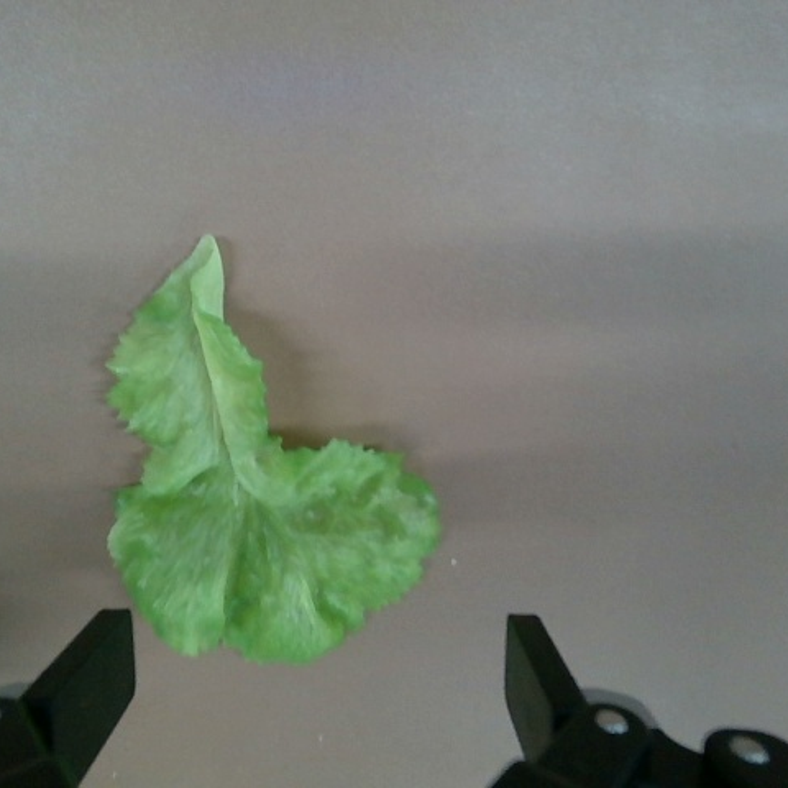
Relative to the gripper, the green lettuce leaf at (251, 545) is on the left.
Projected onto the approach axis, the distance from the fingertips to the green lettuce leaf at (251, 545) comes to 8.1 centimetres.
